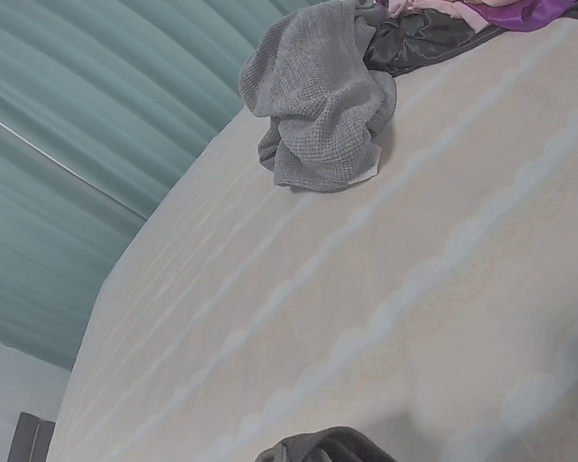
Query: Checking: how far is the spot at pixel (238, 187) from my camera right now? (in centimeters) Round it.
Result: Its depth is about 45 centimeters.
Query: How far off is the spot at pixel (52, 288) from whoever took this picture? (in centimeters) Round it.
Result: 150 centimeters from the camera.
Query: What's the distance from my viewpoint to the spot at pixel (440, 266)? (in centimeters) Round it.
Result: Roughly 14 centimeters from the viewpoint.
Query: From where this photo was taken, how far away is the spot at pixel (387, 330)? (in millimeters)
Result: The camera is 133 millimeters from the spot at pixel (387, 330).
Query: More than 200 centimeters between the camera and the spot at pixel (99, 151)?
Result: no
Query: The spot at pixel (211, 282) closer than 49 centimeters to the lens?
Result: yes
